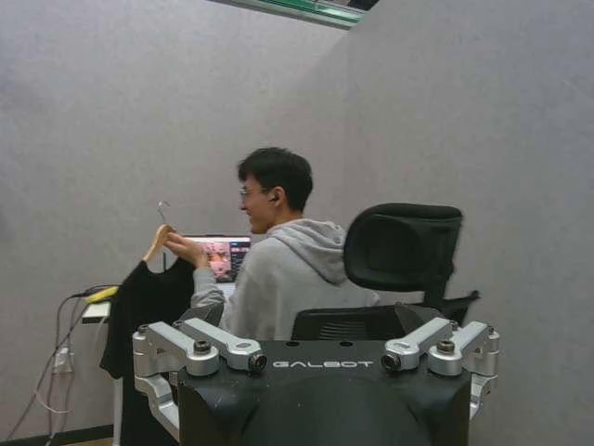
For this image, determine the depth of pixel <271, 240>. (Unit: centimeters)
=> roughly 96.1 cm
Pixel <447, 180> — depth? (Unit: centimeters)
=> roughly 135.6 cm
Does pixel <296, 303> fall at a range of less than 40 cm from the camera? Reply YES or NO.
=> NO
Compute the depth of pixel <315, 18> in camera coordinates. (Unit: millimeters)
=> roughly 3582 mm
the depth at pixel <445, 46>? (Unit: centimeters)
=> roughly 136.9 cm
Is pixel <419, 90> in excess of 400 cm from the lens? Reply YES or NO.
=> NO
